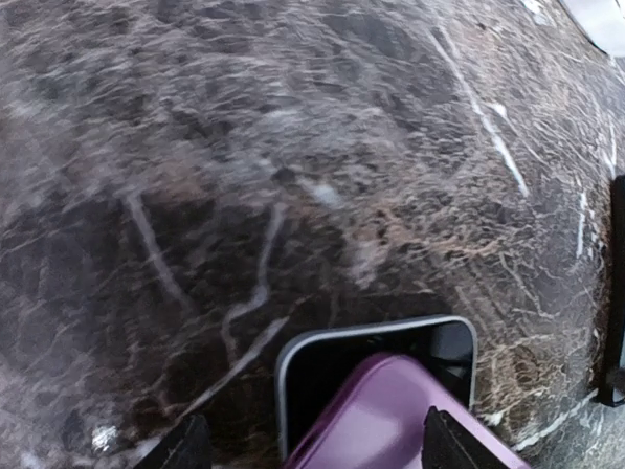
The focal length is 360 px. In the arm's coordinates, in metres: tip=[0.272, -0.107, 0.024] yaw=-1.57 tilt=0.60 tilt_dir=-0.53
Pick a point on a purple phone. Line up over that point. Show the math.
Purple phone: at (362, 447)
Spot straight below the gripper: (317, 435)
Gap right in the image ≈ 0.012 m
Gap up in the image ≈ -0.004 m
Image right, in the arm's axes = (cos(yaw), sin(yaw)) = (cos(-1.57), sin(-1.57)) = (0.001, -1.000)
Image up, in the arm's axes = (-sin(yaw), cos(yaw)) = (1.000, 0.001)
Move = gap right × image right + gap up × image up = 0.012 × (0.001, -1.000) + (-0.004) × (1.000, 0.001) = (-0.004, -0.012) m
Goal = tip + move = (0.272, -0.107) + (-0.004, -0.012) = (0.268, -0.119) m
Length of the move = √((-0.004)² + (-0.012)²) = 0.013 m
Lined up already (within 0.02 m)? 0.013 < 0.02, so yes
